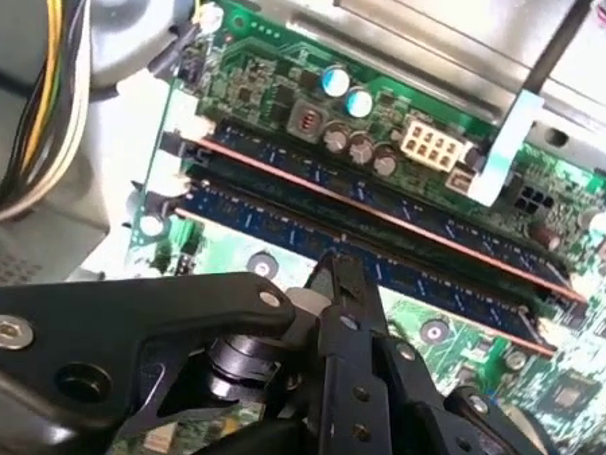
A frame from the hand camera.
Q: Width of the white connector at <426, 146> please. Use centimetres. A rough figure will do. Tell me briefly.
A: Probably around 1cm.
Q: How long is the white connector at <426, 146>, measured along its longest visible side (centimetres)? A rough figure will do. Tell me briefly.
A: Roughly 2cm at its longest.
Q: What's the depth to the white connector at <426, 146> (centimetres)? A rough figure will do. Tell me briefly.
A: Depth: 18cm.
